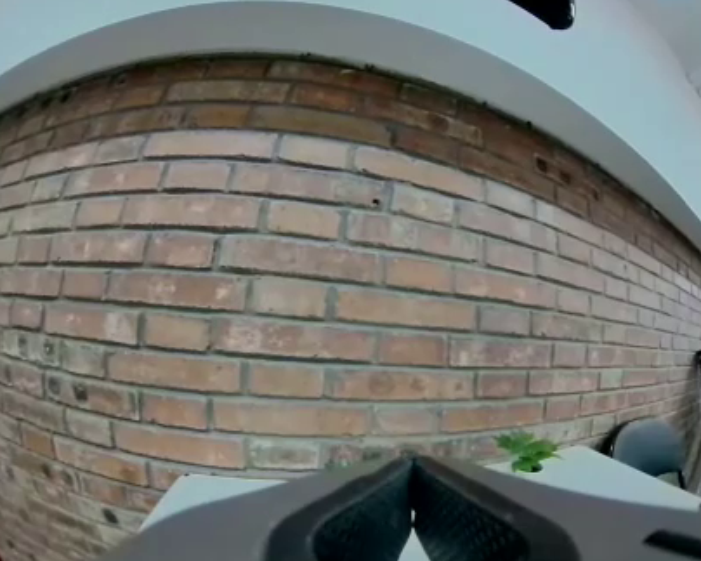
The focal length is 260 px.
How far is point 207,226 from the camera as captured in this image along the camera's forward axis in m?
0.381

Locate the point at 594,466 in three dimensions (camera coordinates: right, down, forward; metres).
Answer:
(0.446, 0.335, 0.274)

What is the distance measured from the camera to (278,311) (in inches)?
14.59

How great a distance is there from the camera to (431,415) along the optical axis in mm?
362

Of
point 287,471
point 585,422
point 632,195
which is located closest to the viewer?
point 287,471

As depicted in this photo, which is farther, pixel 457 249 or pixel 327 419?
pixel 457 249

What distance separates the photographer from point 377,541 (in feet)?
0.194

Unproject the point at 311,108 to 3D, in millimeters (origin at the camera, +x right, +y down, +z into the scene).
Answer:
(-73, -288, 424)

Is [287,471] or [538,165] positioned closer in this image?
[287,471]

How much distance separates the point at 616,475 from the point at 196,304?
2.460 feet

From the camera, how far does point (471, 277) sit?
0.403 meters

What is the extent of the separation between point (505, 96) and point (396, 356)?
496 millimetres

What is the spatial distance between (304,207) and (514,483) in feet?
1.315

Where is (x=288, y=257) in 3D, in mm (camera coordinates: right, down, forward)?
(-87, -33, 383)

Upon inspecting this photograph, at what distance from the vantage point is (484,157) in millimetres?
441

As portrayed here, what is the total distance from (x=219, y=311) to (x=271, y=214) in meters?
0.155

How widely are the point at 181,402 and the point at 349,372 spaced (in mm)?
255

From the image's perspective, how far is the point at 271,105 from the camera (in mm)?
419

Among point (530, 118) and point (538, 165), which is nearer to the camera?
point (530, 118)

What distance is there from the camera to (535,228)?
0.432 m

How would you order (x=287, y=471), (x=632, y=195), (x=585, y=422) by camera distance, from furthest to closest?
1. (x=632, y=195)
2. (x=585, y=422)
3. (x=287, y=471)

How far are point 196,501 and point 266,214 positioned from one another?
40.3 centimetres

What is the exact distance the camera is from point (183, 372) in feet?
1.136
